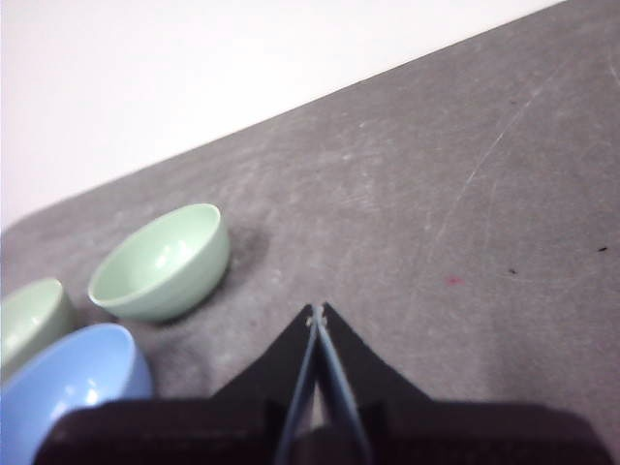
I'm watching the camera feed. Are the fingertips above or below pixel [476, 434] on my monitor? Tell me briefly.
In the 2D image, the fingertips are above pixel [476, 434].
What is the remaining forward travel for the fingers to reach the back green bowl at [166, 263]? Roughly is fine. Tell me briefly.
Roughly 306mm ahead of the tips.
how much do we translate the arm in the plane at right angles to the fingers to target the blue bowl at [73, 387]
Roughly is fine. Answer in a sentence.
Move 190mm to the left and 164mm down to align with the blue bowl at [73, 387].
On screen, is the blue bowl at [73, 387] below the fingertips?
Yes.
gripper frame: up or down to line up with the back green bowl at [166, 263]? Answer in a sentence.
In gripper coordinates, pointing straight at the back green bowl at [166, 263] requires the gripper to move down.
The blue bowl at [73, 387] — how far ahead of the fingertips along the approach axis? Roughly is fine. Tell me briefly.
Still 160mm.
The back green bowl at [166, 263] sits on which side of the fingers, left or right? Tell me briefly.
Left for the back green bowl at [166, 263].
